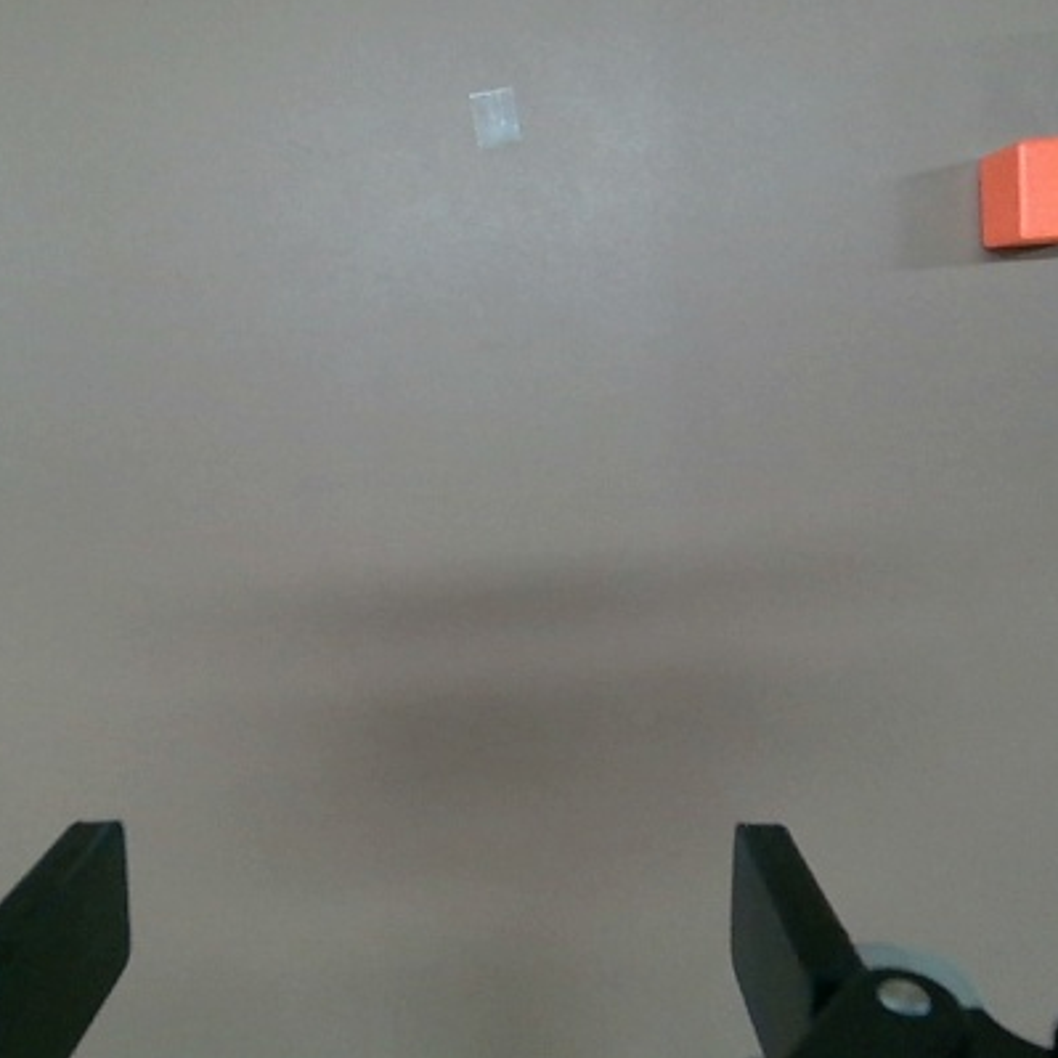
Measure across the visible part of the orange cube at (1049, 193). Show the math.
Actual size ≈ 5.3 cm
Endpoints: (1045, 138), (1054, 243)
Apparent size = sqrt((1054 - 1045)^2 + (243 - 138)^2) = 105 px
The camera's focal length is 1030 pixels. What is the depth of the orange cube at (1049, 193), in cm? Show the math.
Distance from the camera = focal length * actual size / apparent size = 1030 * 5.3 / 105 = 52.0 cm
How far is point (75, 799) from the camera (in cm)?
62.0
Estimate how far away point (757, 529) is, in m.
0.585
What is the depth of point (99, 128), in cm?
57.4
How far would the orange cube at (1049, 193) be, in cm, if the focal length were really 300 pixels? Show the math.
Distance from the camera = focal length * actual size / apparent size = 300 * 5.3 / 105 = 15.1 cm
